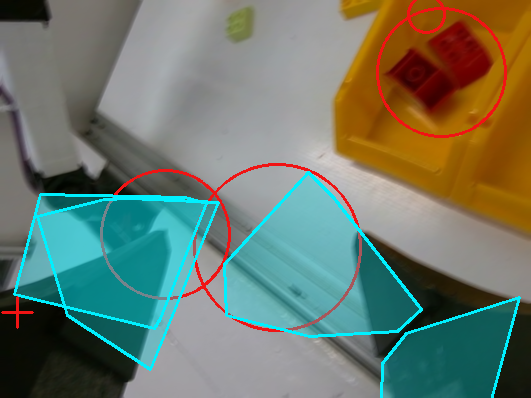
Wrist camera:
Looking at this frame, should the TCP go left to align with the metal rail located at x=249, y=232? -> yes
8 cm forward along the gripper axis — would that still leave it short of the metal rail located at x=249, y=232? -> yes
